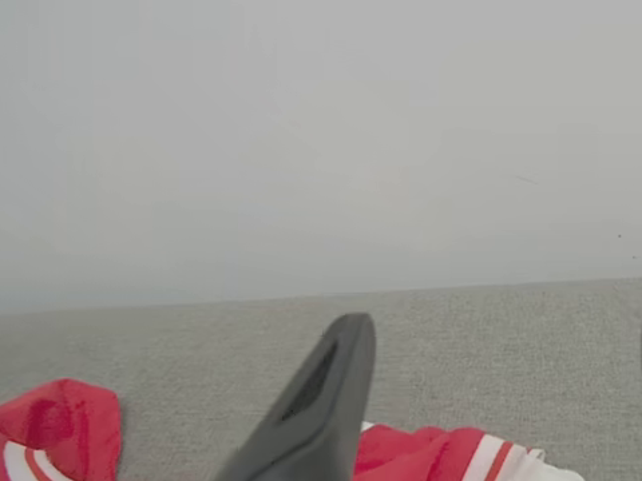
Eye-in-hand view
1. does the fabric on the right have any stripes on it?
yes, it has red and white stripes.
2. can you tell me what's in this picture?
a dark grey gripper finger is in front of some red and white fabric on a grey textured surface, with a plain pale wall behind.
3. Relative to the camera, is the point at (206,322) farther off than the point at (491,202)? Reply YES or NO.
NO
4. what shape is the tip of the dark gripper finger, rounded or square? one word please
rounded
